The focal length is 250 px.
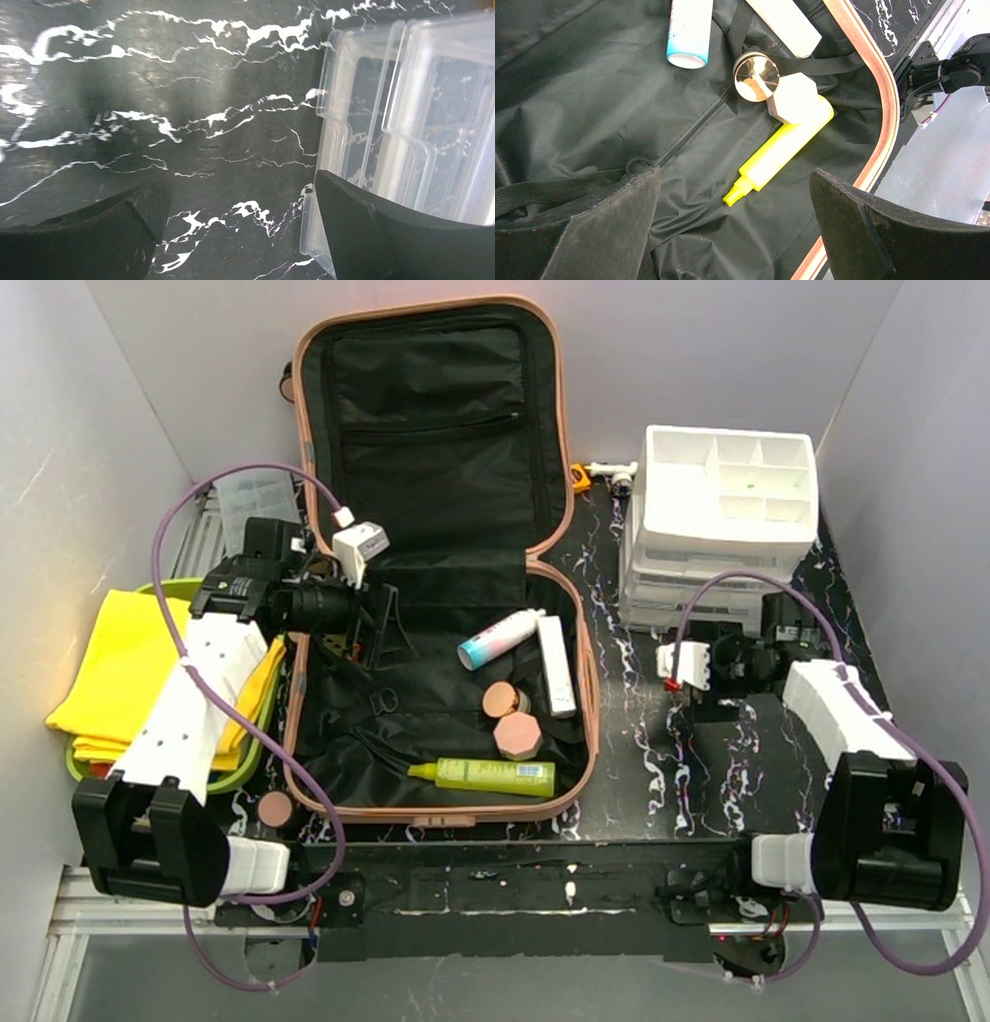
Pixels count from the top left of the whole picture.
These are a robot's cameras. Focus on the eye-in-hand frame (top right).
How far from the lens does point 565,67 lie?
261 mm

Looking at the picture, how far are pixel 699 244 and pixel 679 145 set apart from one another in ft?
0.402

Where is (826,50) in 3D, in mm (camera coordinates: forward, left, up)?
(345, -122, 127)

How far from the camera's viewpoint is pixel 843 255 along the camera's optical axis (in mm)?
102

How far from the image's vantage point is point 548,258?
0.203ft

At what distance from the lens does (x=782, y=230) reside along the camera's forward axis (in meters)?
0.329

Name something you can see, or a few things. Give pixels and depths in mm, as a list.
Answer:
- pink hexagonal case [793, 96]: 325 mm
- round compact [755, 76]: 307 mm
- yellow tube [784, 152]: 355 mm

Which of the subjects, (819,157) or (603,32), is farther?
(819,157)

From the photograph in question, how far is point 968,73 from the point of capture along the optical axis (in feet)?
1.375

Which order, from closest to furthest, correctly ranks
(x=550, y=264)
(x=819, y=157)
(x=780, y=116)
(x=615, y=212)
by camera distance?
1. (x=550, y=264)
2. (x=615, y=212)
3. (x=780, y=116)
4. (x=819, y=157)

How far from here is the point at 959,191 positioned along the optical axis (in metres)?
0.645

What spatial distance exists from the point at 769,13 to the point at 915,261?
1.040 feet

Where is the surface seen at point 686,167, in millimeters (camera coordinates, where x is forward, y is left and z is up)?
(319, 65, -32)

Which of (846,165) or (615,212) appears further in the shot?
(846,165)

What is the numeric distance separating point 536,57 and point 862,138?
0.392 metres

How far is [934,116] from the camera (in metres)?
0.570

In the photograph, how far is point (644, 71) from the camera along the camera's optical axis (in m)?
0.294

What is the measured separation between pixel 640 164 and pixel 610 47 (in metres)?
0.136
